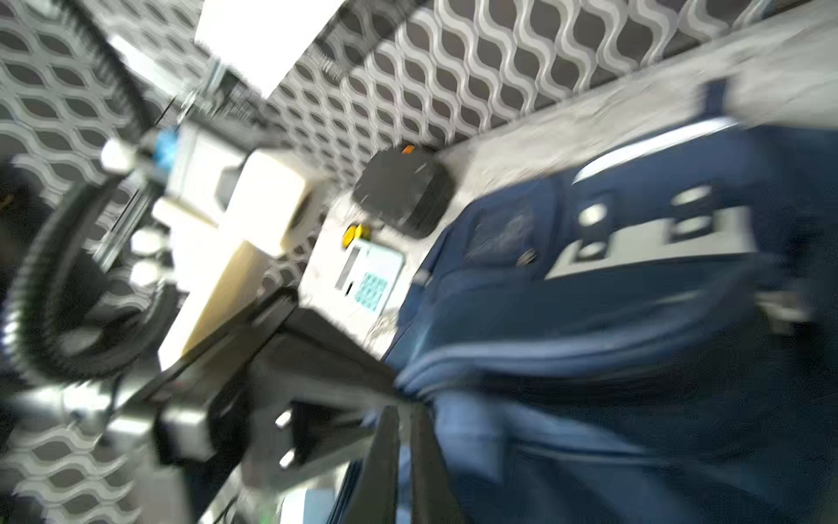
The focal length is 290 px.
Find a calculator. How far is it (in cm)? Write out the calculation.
Pixel: (373, 264)
Edge pixels: (355, 302), (380, 245)
Size in the image = √((380 − 355)² + (302 − 245)²) = 62 px
Actual size ≈ 12.2 cm
Distance = focal length × actual size / size in the image = 290 × 12.2 / 62 = 57.1 cm
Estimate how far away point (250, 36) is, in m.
0.40
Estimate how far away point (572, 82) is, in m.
0.46
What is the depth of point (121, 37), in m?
0.64
